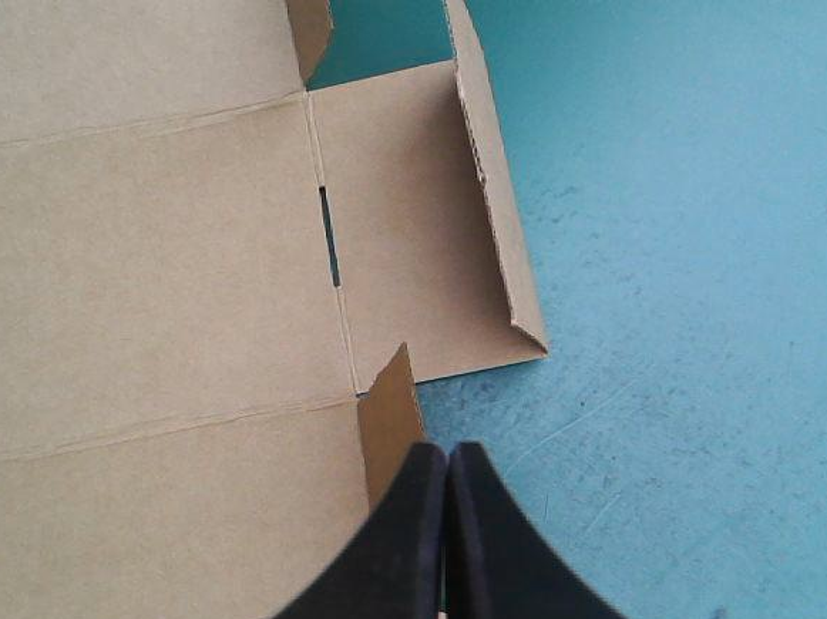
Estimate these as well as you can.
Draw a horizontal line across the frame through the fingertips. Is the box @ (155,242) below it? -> No
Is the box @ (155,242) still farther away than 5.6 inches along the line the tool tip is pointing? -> Yes
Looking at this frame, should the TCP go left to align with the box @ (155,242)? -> Yes
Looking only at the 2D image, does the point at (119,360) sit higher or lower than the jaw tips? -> Higher
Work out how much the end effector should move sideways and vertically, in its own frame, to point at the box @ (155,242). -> 6.2 inches left, then 1.2 inches down
